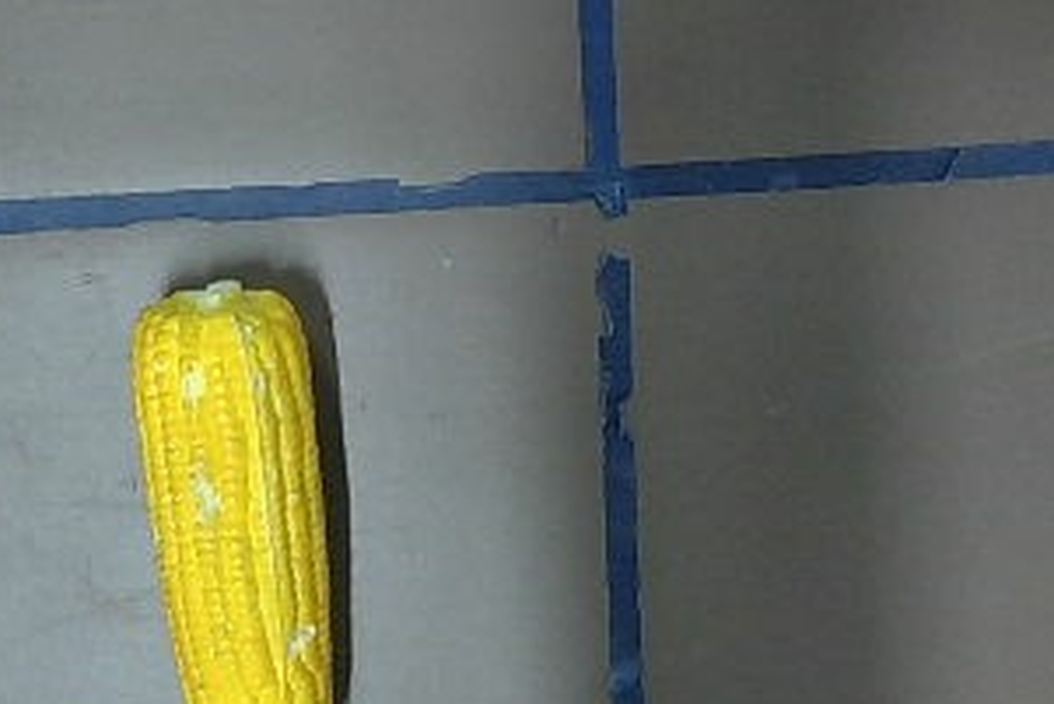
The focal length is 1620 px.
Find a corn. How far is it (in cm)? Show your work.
Pixel: (225, 387)
Opposite edges: (166, 591), (327, 573)
Apparent span = sqrt((327 - 166)^2 + (591 - 573)^2) = 162 px
True span ≈ 4.7 cm
Distance from the camera = focal length * true span / apparent span = 1620 * 4.7 / 162 = 47.0 cm
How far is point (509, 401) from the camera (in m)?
0.500
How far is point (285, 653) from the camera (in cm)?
47.2
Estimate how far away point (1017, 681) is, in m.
0.514
